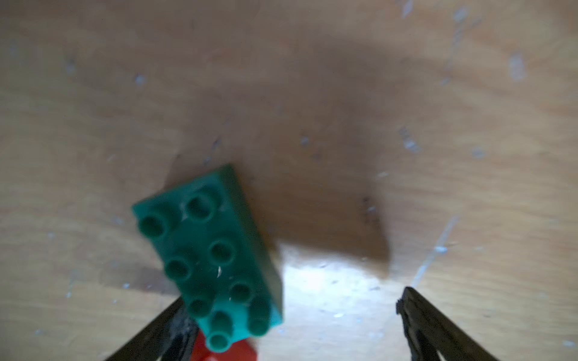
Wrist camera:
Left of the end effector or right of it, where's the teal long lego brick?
left

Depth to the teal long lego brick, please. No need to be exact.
7 cm

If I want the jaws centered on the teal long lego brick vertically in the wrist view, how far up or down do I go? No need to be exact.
up by 4 cm

